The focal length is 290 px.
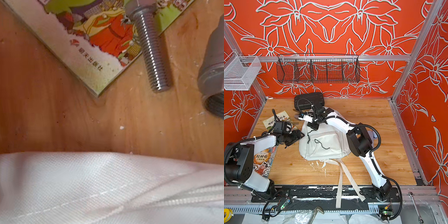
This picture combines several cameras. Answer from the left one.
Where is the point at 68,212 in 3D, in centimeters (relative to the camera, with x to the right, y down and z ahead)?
(-2.4, 5.0, 15.0)

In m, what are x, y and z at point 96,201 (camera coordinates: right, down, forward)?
(-0.009, 0.044, 0.150)

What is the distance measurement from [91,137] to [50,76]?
5.1cm

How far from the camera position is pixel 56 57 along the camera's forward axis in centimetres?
21.4

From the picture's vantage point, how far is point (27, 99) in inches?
7.88

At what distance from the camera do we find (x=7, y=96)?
0.198m

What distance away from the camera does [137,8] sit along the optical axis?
8.36 inches

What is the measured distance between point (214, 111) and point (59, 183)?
11.9cm

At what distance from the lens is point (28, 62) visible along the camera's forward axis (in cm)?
20.9

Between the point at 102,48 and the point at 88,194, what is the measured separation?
0.108 meters

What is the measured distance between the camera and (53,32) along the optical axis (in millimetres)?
215

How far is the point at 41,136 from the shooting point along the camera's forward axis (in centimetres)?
19.4

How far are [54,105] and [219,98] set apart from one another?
4.47 inches

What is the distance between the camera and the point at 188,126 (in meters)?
0.213

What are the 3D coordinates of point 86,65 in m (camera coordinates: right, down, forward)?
(-0.020, -0.031, 0.211)

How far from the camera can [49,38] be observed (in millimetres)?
214
